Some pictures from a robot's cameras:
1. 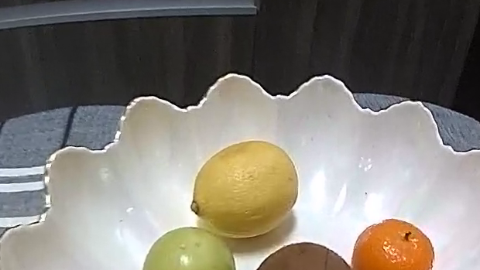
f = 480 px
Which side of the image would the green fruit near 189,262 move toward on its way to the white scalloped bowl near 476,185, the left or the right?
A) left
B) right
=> B
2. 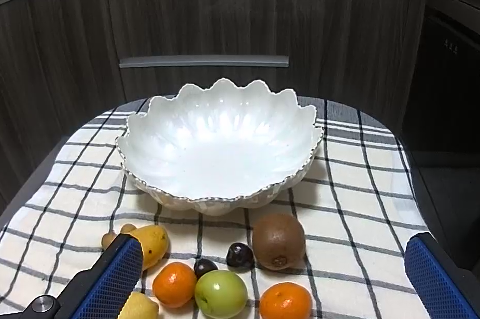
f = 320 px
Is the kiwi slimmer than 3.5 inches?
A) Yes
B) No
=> A
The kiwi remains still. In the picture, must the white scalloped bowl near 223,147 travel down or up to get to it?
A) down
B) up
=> A
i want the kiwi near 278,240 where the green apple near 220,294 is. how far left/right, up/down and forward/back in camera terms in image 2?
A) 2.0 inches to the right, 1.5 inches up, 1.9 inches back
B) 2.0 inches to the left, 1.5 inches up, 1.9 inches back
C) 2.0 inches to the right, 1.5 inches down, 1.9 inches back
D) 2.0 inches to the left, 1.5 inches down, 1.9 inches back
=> D
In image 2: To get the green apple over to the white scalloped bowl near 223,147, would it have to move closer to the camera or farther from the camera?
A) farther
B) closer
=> A
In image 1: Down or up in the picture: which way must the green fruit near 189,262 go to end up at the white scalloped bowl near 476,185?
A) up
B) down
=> A
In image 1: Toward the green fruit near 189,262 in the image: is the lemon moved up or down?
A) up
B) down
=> B
